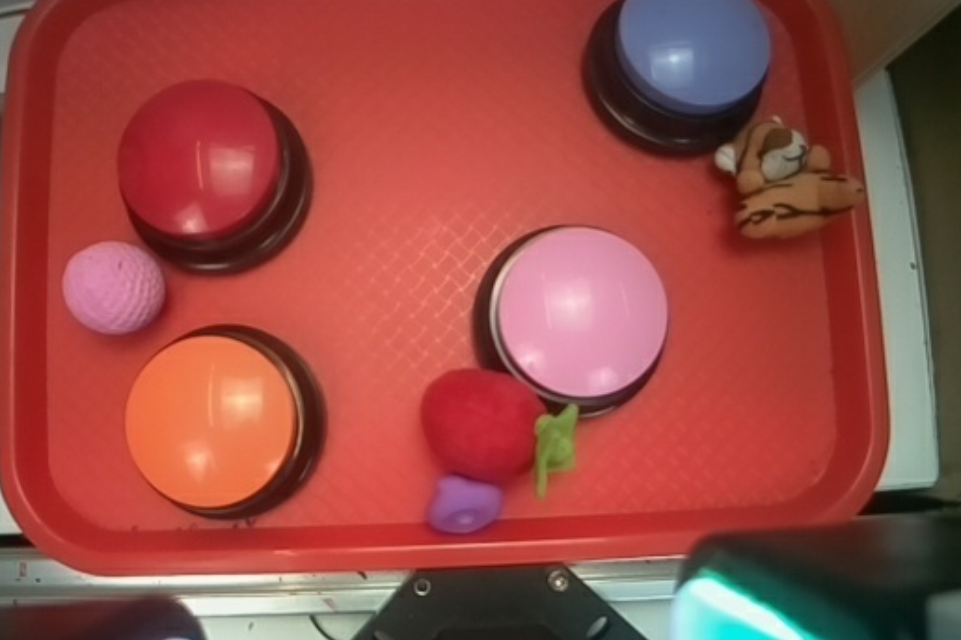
Would you mind estimating how wide the pink ball is? Tell me briefly.
Answer:
I'd say 1.6 inches.
Depth-wise, which is further back, the tray or the red button at <202, 160>? Tell me briefly.
Answer:
The tray is more distant.
What's the minimum gripper opening that fits around the pink button at <582, 313>? Tell me briefly.
Answer:
About 3.0 inches, judging by the image.
Please estimate how far the pink button at <582, 313> lies from the pink ball at <116, 291>. Tell me briefly.
Answer:
The distance is about 7.5 inches.
